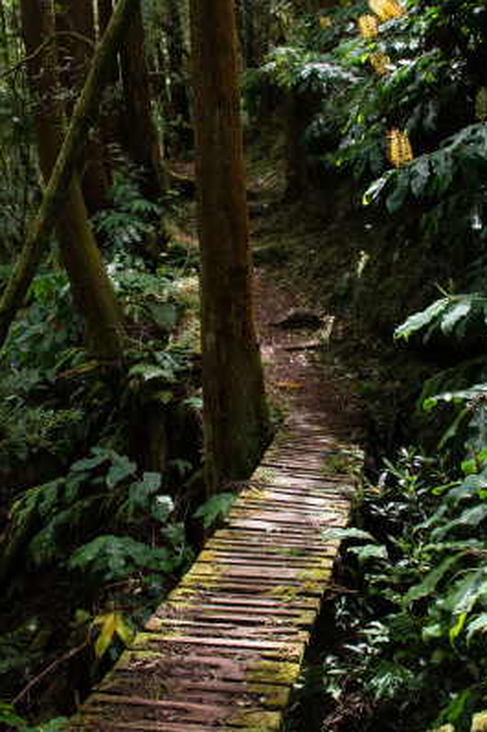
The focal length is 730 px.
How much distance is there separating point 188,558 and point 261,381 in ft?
4.82

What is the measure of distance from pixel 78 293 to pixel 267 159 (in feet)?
27.2

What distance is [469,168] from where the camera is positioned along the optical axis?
4289 mm

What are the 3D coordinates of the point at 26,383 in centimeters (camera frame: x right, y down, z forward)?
(-227, 17, 785)

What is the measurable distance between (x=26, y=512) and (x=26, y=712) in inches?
63.9

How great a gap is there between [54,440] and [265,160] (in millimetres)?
8705

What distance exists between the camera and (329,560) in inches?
169

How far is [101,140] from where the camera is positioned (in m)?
10.3

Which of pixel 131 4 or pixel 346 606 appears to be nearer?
pixel 131 4

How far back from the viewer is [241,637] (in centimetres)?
365

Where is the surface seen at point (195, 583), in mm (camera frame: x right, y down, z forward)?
(-262, 1215, 4166)

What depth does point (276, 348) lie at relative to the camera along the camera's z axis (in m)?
7.68

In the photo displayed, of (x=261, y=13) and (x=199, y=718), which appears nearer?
(x=199, y=718)

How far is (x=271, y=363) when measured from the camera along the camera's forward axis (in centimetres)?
736

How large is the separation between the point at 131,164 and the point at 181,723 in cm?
841

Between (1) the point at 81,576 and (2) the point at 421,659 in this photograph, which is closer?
(2) the point at 421,659

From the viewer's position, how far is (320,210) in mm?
10280

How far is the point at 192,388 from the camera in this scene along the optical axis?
6883mm

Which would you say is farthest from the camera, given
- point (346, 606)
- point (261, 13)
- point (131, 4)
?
point (261, 13)

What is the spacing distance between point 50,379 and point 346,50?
4.40 m

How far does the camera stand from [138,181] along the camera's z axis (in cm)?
1078

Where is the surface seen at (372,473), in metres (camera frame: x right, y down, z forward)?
(0.97, 0.81, 5.48)

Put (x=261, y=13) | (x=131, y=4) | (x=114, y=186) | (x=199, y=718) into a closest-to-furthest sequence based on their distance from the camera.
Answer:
1. (x=199, y=718)
2. (x=131, y=4)
3. (x=114, y=186)
4. (x=261, y=13)
